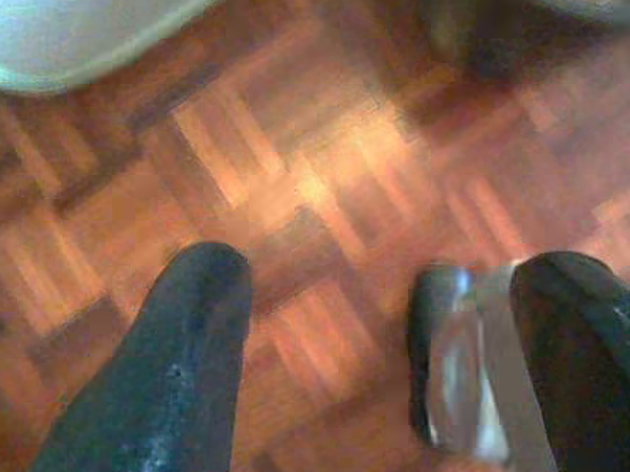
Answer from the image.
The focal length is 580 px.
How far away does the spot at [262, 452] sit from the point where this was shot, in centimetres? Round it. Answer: 64 cm
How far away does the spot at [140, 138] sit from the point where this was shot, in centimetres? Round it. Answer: 65 cm
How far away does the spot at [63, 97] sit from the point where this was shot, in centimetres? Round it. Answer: 65 cm
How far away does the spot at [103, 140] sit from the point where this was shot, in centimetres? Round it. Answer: 65 cm
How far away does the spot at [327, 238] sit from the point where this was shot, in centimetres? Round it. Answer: 63 cm
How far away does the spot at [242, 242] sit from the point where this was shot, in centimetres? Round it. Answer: 64 cm
